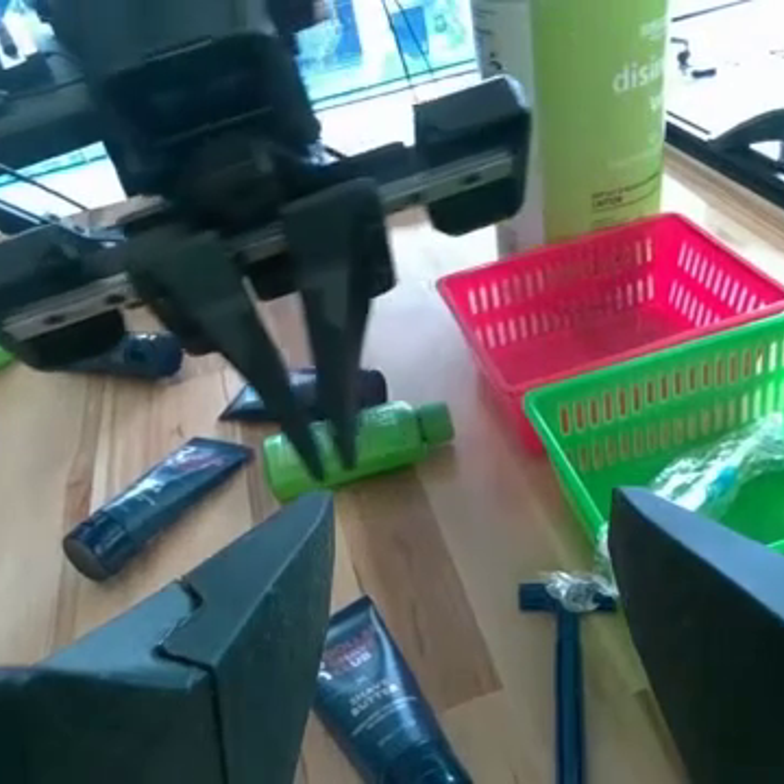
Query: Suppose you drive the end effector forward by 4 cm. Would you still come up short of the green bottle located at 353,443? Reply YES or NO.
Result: YES
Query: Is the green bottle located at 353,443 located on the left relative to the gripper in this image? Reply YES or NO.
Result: YES
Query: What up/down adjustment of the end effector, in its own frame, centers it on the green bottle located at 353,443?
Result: 2.7 cm down
